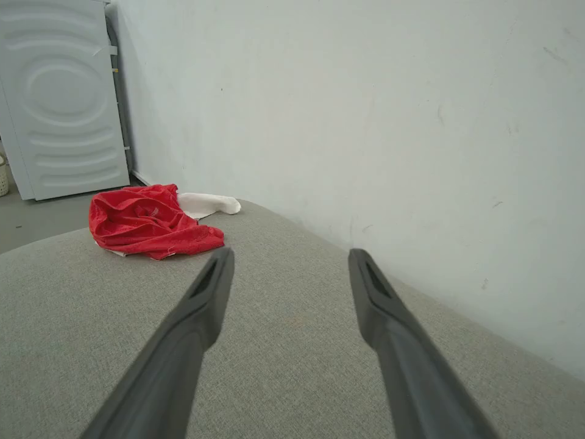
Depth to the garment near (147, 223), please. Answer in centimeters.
44.5 cm or so.

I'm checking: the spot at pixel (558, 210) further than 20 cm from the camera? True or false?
true

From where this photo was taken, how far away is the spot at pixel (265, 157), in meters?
Estimated at 0.790 m.

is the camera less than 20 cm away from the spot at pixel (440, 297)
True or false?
false

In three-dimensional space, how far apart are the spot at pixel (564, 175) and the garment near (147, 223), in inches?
Close to 22.0 in.

